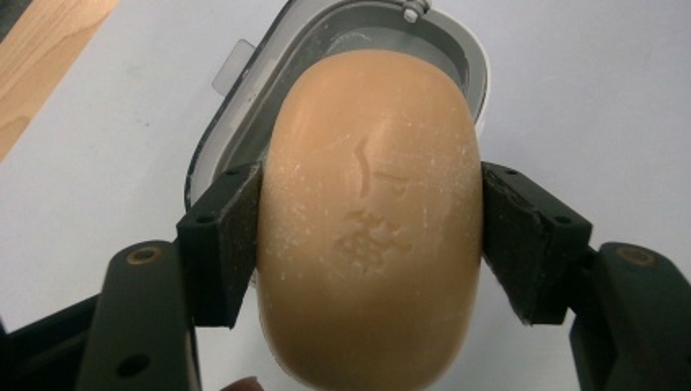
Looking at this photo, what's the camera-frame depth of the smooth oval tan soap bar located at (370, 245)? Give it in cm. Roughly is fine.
7 cm or so.
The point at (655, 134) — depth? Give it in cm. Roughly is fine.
About 18 cm.
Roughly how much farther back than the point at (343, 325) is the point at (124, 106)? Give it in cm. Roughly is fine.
My estimate is 11 cm.
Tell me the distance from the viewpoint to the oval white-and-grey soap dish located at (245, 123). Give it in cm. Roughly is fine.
12 cm or so.
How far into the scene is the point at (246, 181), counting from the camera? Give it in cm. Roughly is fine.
Estimated at 9 cm.
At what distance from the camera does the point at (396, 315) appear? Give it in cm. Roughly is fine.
Approximately 8 cm.
